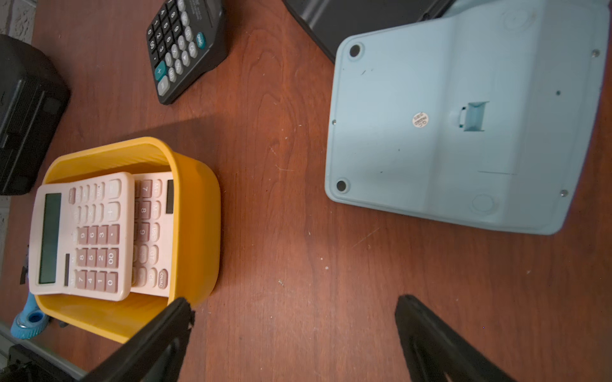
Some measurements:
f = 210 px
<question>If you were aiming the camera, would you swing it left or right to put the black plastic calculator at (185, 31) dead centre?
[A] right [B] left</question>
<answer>[B] left</answer>
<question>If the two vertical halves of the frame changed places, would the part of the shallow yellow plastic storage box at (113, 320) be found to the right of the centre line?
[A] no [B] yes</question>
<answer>[B] yes</answer>
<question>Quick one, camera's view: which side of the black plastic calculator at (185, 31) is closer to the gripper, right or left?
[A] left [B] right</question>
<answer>[B] right</answer>
